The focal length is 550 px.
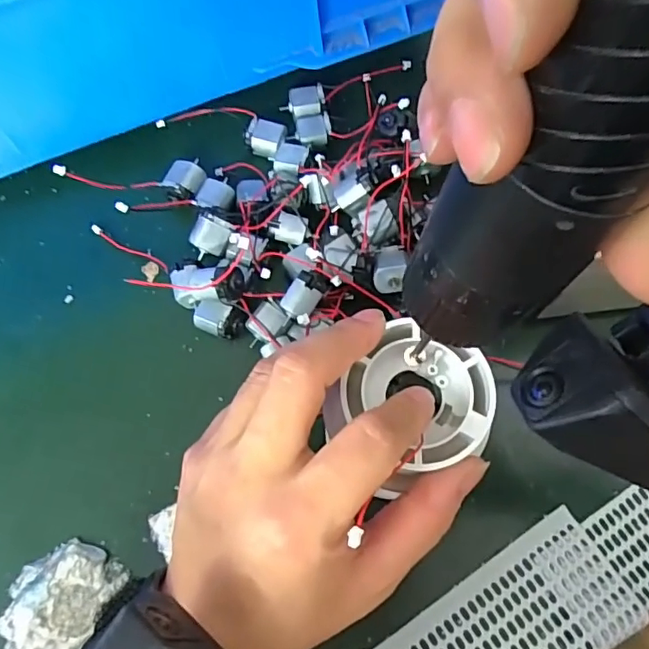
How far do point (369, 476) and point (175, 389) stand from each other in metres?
0.15

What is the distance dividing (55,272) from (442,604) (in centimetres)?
25.7

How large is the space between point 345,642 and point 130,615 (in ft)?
0.44

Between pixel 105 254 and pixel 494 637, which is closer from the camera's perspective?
pixel 494 637

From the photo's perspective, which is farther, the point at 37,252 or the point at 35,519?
the point at 37,252

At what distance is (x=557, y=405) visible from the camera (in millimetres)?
136

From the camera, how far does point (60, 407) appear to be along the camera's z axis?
0.28 metres

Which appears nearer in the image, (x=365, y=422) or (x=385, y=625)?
(x=365, y=422)

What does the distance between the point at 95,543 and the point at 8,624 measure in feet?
0.15

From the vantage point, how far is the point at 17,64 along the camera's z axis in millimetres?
256

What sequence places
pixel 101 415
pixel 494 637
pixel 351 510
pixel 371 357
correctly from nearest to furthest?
pixel 351 510, pixel 371 357, pixel 494 637, pixel 101 415

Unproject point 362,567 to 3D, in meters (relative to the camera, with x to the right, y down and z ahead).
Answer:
(0.012, 0.078, 0.176)

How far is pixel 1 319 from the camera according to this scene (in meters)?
0.29

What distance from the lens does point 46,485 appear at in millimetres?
268

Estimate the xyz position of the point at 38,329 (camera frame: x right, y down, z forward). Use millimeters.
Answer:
(-151, 2, 291)

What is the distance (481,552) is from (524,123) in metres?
0.22

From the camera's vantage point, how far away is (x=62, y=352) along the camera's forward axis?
0.945 ft

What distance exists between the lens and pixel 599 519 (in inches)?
10.03

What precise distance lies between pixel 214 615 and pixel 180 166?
0.731 feet

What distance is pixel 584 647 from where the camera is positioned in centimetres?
23.5

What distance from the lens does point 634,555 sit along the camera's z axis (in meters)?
0.25

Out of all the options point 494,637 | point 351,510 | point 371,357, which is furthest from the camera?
point 494,637

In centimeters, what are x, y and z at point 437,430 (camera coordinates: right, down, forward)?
(4.0, 3.8, 19.7)
